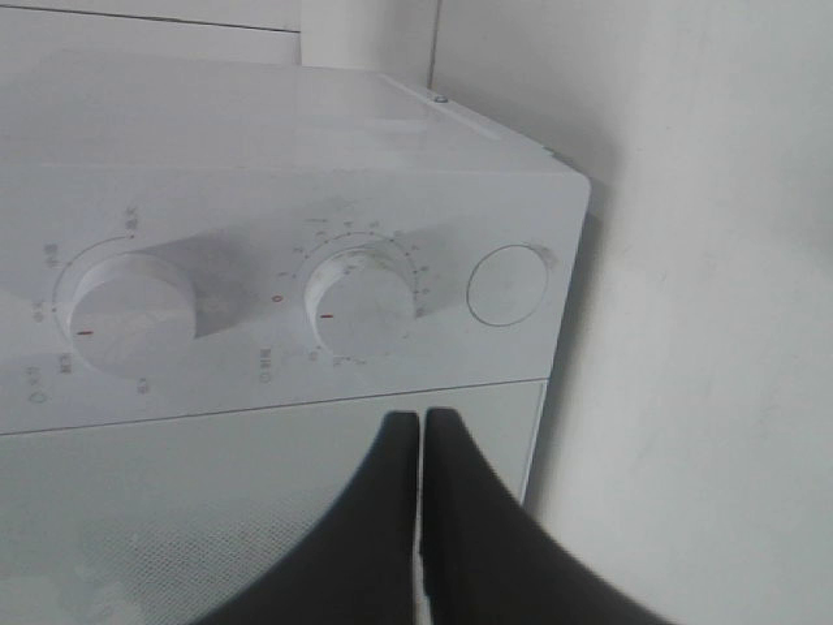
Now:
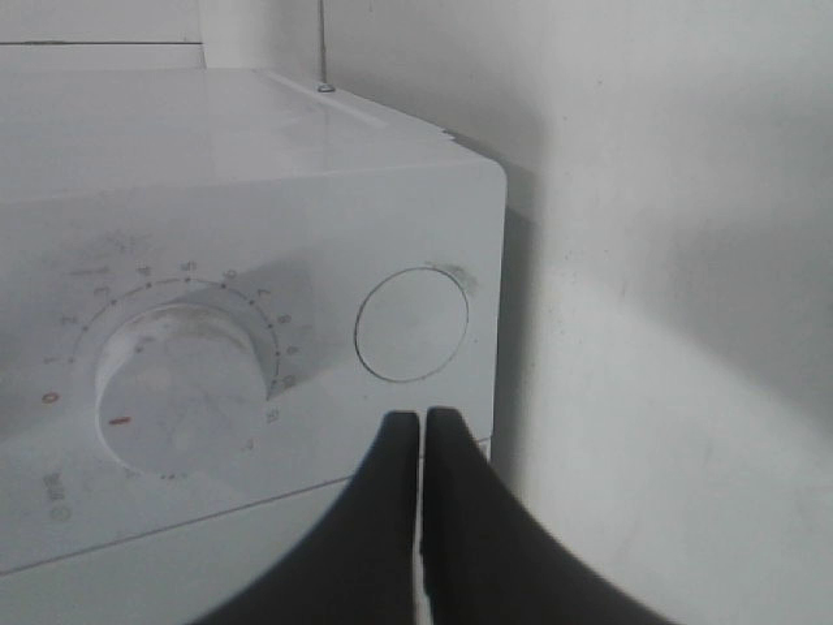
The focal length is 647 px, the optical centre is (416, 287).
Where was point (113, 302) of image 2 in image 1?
[326, 241]
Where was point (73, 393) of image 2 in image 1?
[290, 298]
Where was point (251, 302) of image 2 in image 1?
[407, 254]
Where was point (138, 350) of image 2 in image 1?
[345, 273]
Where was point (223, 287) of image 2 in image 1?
[391, 241]
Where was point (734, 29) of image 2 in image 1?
[758, 112]
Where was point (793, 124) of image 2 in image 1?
[785, 178]
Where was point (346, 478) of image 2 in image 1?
[444, 390]
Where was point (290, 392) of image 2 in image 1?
[420, 320]
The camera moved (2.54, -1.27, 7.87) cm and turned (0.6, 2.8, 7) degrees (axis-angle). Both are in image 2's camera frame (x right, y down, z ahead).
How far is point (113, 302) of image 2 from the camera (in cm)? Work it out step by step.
Same point in image 1: (326, 241)
Lens distortion: small
With the camera's turn undone = (326, 241) rotated by (-0.6, -2.8, -7) degrees = (289, 261)
Parallax in x = 289 − 113 = 176 px
Pixels from centre = 289 − 416 = -127 px
Depth = (focal length × move right − pixels from centre × move ahead) ÷ parallax = (647 × 2.54 − (-127) × 7.87) ÷ 176 = (1643.38 − (-999.49)) ÷ 176 = 2642.87 ÷ 176 = 15.0 cm
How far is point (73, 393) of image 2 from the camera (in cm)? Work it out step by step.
Same point in image 1: (290, 298)
Lens distortion: small
With the camera's turn undone = (290, 298) rotated by (-0.6, -2.8, -7) degrees = (260, 322)
Parallax in x = 260 − 73 = 187 px
Pixels from centre = 260 − 416 = -156 px
Depth = (focal length × move right − pixels from centre × move ahead) ÷ parallax = (647 × 2.54 − (-156) × 7.87) ÷ 187 = (1643.38 − (-1227.72)) ÷ 187 = 2871.1 ÷ 187 = 15.4 cm
